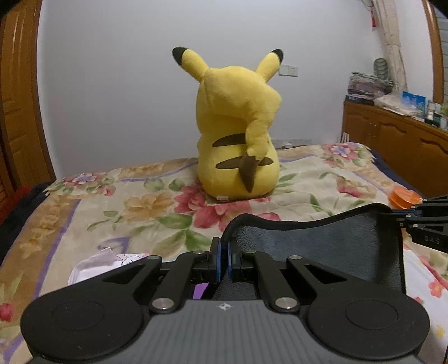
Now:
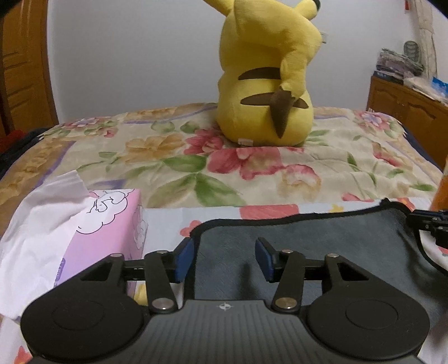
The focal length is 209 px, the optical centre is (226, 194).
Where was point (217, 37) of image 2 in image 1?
[196, 83]
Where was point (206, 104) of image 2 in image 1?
[189, 159]
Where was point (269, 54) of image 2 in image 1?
[236, 123]
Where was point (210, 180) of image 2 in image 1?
[196, 235]
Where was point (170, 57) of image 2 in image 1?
[153, 106]
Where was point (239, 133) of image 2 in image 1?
[216, 191]
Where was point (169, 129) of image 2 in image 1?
[160, 187]
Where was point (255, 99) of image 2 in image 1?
[227, 163]
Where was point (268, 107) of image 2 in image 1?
[237, 169]
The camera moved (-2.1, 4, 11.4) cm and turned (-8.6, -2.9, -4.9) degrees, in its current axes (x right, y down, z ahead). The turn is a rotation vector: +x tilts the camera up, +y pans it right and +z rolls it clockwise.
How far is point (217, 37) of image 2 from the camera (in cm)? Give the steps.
In image 1: (196, 83)
Lens distortion: too large to triangulate
Estimated depth ≈ 107.7 cm
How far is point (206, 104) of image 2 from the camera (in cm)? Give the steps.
In image 1: (189, 159)
Lens distortion: too large to triangulate
Estimated depth ≈ 65.0 cm
